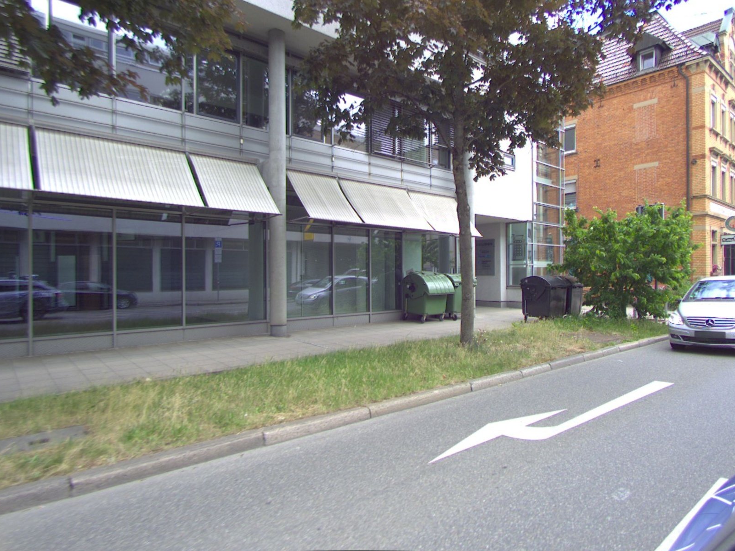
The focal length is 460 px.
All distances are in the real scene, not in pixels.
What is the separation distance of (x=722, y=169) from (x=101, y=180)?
90.0 feet

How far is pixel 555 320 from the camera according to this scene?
12.9 m

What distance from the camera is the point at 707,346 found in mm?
10127

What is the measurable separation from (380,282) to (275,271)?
466 cm

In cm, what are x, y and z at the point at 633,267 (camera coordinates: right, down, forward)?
(696, -20, 1207)

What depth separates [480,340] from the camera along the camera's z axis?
342 inches

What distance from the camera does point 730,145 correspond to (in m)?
24.2

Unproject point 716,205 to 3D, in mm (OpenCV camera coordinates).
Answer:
(16863, -3235, 22334)

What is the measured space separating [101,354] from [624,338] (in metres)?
11.0

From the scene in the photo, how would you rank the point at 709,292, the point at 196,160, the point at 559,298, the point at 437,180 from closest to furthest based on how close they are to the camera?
the point at 196,160 → the point at 709,292 → the point at 559,298 → the point at 437,180

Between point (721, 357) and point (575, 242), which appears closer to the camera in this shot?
point (721, 357)

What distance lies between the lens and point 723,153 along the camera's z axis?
2312 centimetres

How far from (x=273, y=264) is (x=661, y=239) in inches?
413

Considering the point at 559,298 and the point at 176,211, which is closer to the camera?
the point at 176,211

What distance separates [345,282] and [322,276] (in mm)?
915

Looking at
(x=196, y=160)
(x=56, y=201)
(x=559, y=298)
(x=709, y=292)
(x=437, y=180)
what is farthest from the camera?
(x=437, y=180)

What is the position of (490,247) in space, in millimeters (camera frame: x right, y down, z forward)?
(5411, -1168, 20114)

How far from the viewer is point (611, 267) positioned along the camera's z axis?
41.1 feet

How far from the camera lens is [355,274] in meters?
13.7

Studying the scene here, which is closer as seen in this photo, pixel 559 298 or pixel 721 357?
pixel 721 357

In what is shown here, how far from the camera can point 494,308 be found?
728 inches

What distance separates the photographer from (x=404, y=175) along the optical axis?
14.4 m

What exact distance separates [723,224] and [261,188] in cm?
2397
